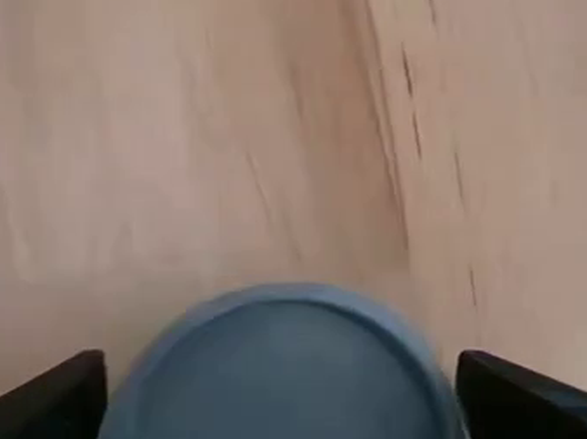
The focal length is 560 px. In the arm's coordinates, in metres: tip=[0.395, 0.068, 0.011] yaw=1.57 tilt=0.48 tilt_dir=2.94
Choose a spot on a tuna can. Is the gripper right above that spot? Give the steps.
Tuna can: pixel (282, 427)
Spot straight below the gripper: (289, 370)
Error right in the image ≈ -0.002 m
Error up in the image ≈ -0.010 m
Image right, in the arm's axes = (cos(yaw), sin(yaw)) = (cos(1.57), sin(1.57)) = (0.001, 1.000)
Image up, in the arm's axes = (-sin(yaw), cos(yaw)) = (-1.000, 0.001)
Move = error right × image right + error up × image up = -0.002 × (0.001, 1.000) + (-0.010) × (-1.000, 0.001) = (0.010, -0.002) m
New position = tip + move = (0.395, 0.068) + (0.010, -0.002) = (0.405, 0.066) m
Length of the move = √(0.010² + (-0.002)²) = 0.010 m
Lined up (within 0.02 m)? 0.010 < 0.02, so yes
